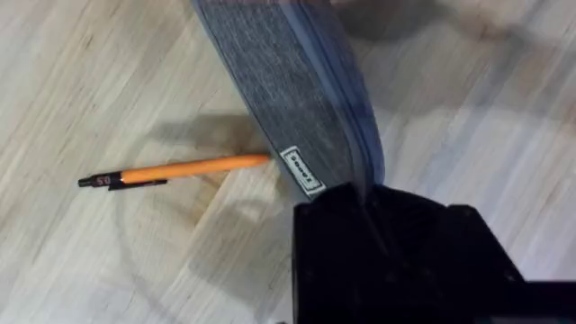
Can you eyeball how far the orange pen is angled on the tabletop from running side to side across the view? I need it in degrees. ~7°
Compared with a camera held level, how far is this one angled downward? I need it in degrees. ~85°
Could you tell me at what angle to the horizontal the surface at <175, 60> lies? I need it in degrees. ~0°
